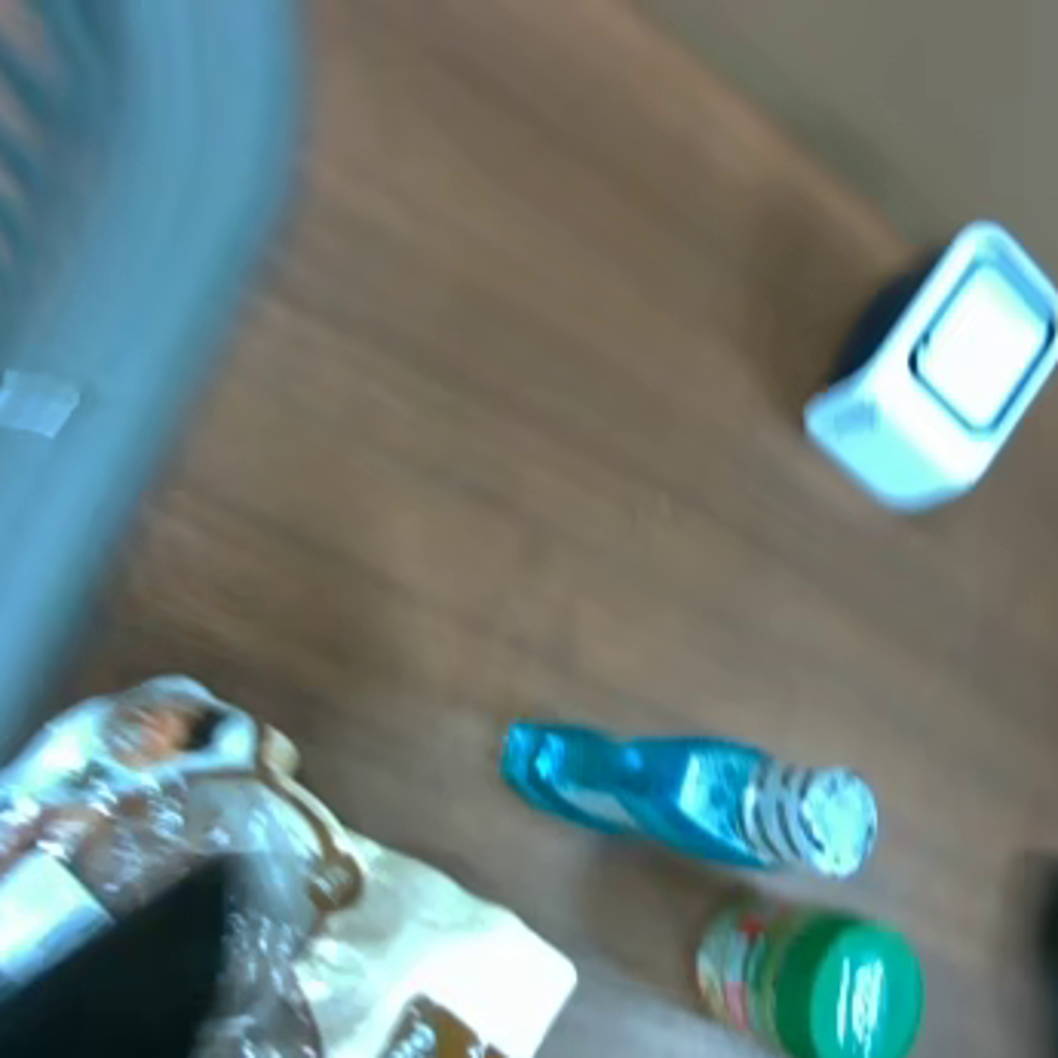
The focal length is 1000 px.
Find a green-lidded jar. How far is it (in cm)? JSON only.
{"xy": [811, 976], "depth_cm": 40.2}
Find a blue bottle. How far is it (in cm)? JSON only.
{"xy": [697, 792], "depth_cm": 32.1}
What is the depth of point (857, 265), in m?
0.587
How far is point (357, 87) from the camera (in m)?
0.437
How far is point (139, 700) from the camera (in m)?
0.343
